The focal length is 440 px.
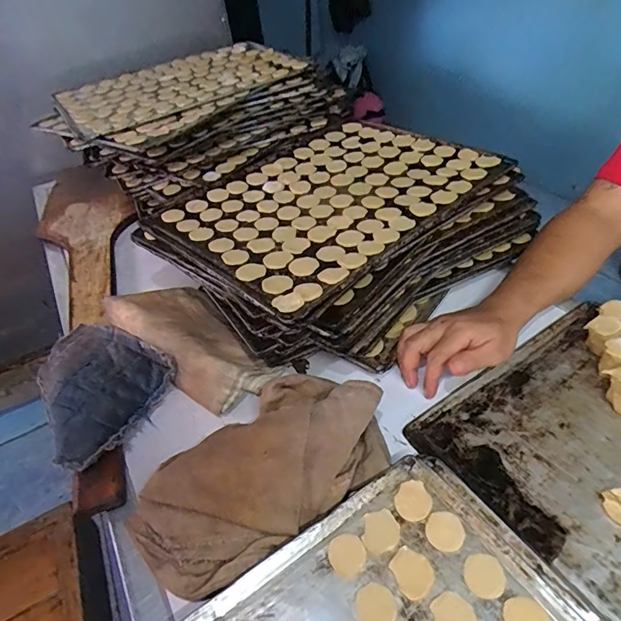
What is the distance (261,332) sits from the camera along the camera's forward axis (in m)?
0.488

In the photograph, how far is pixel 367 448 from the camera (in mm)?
437

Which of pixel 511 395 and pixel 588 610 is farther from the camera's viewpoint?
pixel 511 395

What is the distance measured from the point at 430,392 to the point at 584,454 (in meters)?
0.157

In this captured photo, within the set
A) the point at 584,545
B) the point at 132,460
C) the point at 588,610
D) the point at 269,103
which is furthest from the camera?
the point at 269,103

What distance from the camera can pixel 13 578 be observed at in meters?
0.983

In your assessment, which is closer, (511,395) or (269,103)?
(511,395)

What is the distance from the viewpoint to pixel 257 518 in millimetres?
393

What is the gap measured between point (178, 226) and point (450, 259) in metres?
0.372

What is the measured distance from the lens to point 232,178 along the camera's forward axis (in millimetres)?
714

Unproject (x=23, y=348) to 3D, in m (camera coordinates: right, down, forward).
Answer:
(-0.820, 0.110, 1.263)

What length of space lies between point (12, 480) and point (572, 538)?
1534 millimetres

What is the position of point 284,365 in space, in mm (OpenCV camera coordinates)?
(-33, 69, 555)

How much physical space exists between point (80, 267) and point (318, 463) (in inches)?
21.27

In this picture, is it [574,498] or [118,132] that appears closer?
[574,498]

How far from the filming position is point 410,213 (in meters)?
0.566

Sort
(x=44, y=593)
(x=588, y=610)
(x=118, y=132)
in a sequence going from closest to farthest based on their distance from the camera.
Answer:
(x=588, y=610) < (x=118, y=132) < (x=44, y=593)

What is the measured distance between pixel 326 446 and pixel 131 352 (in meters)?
0.286

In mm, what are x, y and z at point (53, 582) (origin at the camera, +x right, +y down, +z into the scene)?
(-551, 582, 947)

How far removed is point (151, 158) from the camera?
0.718 m

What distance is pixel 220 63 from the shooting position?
0.953m

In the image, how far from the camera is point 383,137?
758 mm

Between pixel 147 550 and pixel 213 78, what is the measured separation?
33.68 inches
